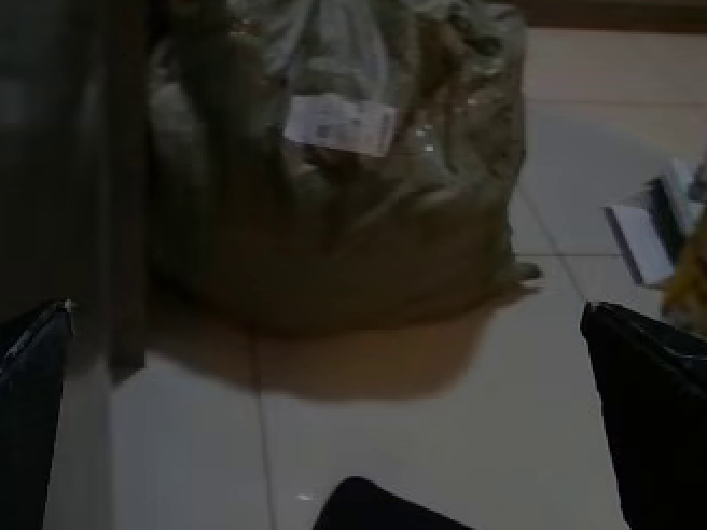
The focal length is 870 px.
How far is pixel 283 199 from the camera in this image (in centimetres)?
106.4

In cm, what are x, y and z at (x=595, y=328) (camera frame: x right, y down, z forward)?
(3.0, 0.8, 11.4)

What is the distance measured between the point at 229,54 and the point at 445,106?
0.930 feet

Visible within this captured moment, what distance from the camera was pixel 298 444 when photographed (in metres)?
1.09

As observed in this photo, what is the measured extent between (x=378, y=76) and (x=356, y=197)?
0.15 meters

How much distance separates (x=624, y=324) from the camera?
0.357ft

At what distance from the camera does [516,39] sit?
3.619ft

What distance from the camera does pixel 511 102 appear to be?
1123mm

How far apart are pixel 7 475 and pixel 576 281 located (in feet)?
4.53

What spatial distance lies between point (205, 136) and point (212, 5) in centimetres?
16.2

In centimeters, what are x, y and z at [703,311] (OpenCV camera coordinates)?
(48.8, 6.4, 127.7)

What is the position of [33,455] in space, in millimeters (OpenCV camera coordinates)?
(-36, 21, 95)

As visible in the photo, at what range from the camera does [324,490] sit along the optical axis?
1053 mm

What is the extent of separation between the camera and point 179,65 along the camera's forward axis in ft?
3.55

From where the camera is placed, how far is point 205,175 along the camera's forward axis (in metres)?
1.07

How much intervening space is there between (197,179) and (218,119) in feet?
0.26

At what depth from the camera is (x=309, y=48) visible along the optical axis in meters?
1.08

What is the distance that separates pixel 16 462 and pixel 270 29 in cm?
102.8
